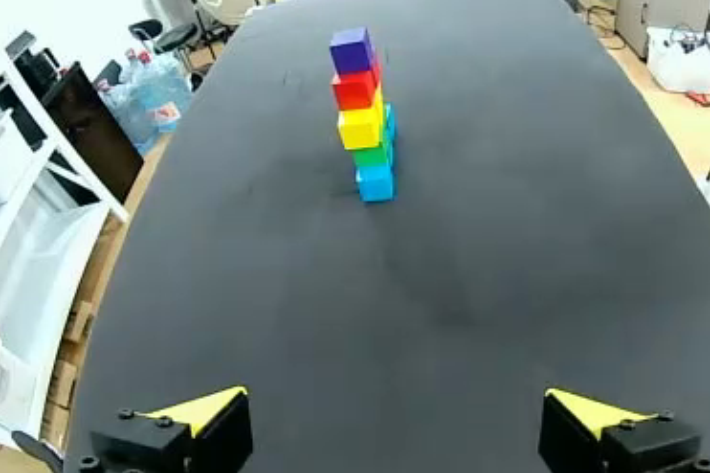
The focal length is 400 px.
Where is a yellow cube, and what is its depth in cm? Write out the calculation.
Location: (360, 125)
Opposite edges: (336, 122), (384, 116)
Span in pixels = √((384 - 336)² + (122 - 116)²) = 48 px
Physical span ≈ 4.3 cm
Depth = focal length · physical span / span in pixels = 400 · 4.3 / 48 = 35.8 cm
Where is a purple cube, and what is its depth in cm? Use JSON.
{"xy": [351, 48], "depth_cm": 31.0}
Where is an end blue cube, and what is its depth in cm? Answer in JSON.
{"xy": [377, 182], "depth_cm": 38.0}
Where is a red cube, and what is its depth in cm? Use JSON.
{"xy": [351, 87], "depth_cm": 32.6}
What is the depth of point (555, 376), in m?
0.274
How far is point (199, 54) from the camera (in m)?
2.298
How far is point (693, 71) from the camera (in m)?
1.440
